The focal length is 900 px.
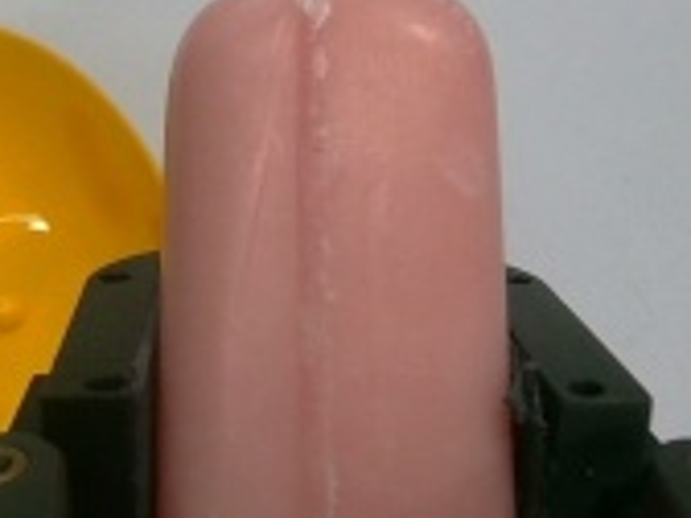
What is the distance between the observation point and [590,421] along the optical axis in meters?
0.077

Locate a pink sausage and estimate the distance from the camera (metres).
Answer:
[326,392], 0.073 metres

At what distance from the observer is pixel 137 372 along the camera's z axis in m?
0.080

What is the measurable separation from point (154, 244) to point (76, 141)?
0.96 inches

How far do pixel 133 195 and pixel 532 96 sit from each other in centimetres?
12.2

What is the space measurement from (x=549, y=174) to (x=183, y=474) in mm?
179

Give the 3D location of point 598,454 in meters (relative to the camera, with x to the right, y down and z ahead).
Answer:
(0.022, 0.017, 0.078)

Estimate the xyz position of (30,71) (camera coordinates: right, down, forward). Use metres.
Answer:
(-0.058, -0.034, 0.163)

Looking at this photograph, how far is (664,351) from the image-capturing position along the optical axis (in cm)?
22.2

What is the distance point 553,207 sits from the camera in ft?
0.764

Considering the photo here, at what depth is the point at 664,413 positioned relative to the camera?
0.215 m

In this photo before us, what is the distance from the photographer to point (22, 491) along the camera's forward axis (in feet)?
0.226

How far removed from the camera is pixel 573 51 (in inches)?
10.01

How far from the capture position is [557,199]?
234mm

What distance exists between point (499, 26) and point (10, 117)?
0.459ft
